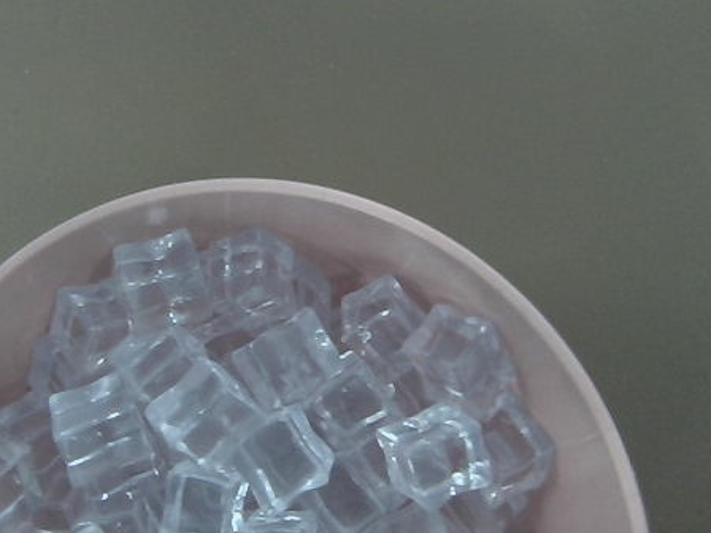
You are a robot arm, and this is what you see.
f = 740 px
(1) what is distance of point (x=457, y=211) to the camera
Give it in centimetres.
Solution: 27.9 centimetres from the camera.
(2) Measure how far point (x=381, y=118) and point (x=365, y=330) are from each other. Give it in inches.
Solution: The distance is about 3.9 inches.
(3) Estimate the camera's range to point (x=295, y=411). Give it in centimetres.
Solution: Around 21.4 centimetres.
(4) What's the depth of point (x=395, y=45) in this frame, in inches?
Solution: Somewhere near 11.2 inches.
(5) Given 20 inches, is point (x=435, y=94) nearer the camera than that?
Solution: Yes
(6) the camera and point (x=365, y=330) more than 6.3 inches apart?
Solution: Yes
